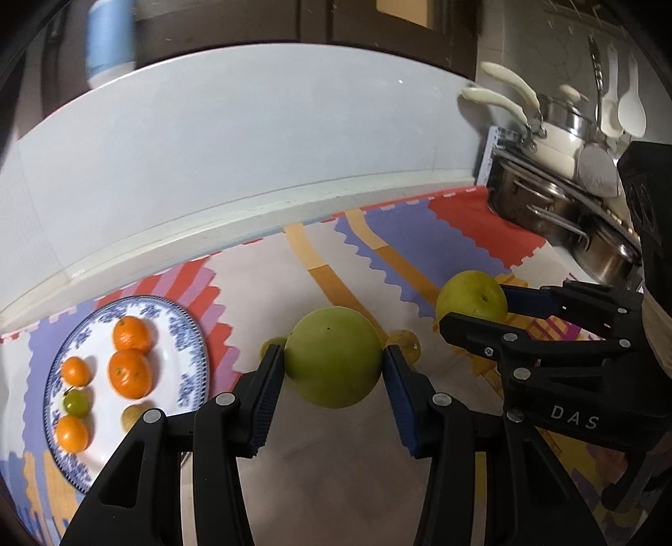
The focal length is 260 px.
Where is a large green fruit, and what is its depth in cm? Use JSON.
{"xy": [332, 349], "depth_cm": 9.9}
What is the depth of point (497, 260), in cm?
30.8
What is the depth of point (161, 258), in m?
0.257
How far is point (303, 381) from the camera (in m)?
0.101
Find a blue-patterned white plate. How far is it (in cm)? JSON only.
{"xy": [178, 355], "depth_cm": 18.5}
